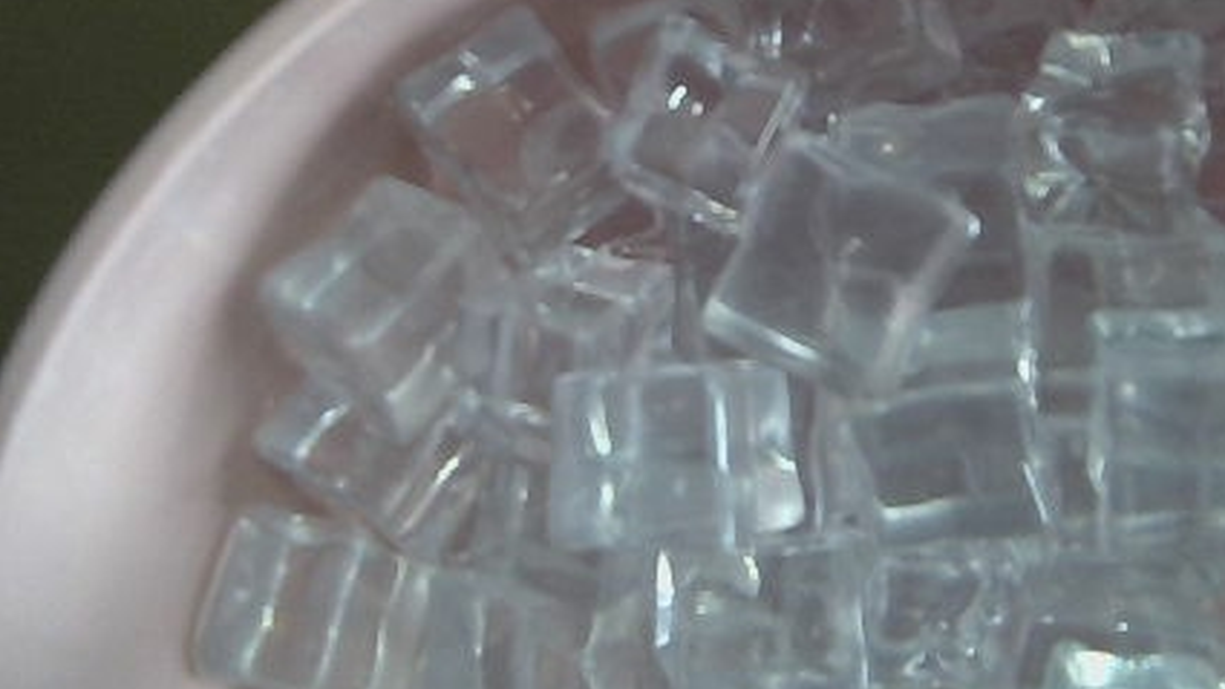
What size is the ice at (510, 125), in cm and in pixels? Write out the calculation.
Real size ≈ 2.8 cm
Opposite edges: (455, 49), (586, 228)
Size in the image = √((586 − 455)² + (228 − 49)²) = 222 px
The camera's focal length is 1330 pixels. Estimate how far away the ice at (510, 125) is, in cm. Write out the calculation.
Distance from the camera = focal length × real size ÷ size in the image = 1330 × 2.8 ÷ 222 = 16.8 cm
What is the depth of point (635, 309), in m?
0.167
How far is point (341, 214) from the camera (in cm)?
17.2
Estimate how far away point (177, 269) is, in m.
0.136
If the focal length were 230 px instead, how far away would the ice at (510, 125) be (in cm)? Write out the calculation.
Distance from the camera = focal length × real size ÷ size in the image = 230 × 2.8 ÷ 222 = 2.9 cm
